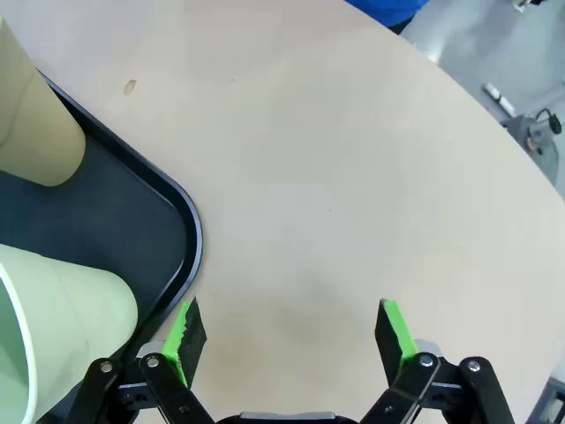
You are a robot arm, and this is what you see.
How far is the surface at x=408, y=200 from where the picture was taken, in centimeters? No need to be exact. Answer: Approximately 27 centimeters.
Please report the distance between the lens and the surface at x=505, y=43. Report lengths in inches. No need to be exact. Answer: Close to 55 inches.
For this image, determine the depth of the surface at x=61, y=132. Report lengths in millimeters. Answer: 191 millimeters.
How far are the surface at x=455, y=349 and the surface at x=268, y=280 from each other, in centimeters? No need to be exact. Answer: Just about 19 centimeters.
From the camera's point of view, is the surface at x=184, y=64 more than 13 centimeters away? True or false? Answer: True
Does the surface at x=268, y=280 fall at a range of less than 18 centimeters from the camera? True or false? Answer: False
